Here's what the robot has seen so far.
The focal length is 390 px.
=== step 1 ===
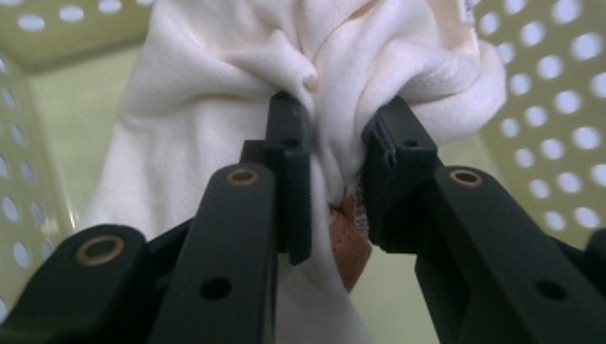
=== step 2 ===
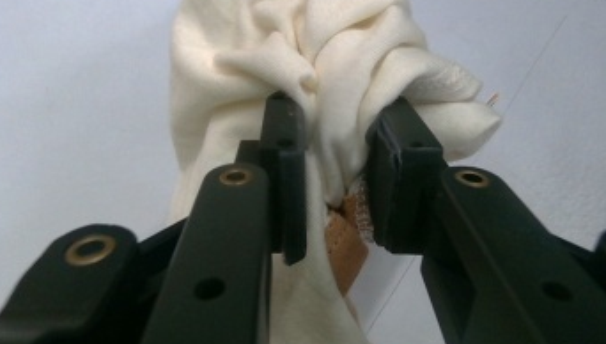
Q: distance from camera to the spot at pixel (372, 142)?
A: 9.9 cm
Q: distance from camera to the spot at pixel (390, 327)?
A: 19.4 cm
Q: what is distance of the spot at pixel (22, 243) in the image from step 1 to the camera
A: 14.0 cm
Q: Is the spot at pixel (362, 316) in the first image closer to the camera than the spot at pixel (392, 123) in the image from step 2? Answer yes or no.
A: no
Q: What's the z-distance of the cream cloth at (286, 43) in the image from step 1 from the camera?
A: 10.2 cm
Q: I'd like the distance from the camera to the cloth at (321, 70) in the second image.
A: 10.4 cm
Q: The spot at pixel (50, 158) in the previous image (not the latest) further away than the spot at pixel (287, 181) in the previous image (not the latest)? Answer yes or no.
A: yes
